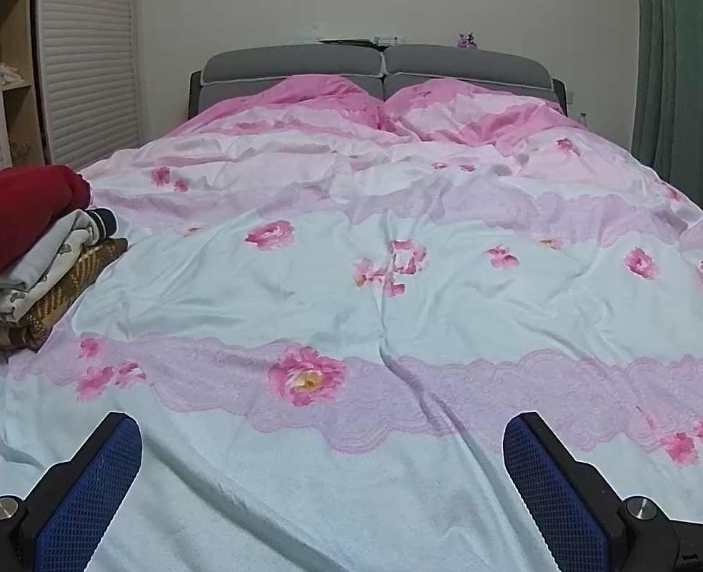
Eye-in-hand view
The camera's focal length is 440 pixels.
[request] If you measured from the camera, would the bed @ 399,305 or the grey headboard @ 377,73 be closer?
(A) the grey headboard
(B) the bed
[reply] B
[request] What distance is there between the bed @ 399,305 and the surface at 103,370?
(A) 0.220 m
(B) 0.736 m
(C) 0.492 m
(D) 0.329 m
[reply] D
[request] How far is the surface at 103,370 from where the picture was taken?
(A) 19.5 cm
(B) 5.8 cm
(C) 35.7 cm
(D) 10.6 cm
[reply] C
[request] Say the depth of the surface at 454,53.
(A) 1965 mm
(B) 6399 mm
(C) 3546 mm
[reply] A
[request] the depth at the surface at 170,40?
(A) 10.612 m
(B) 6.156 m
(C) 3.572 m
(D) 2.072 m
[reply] D
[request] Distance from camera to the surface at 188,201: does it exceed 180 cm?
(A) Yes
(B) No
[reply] B
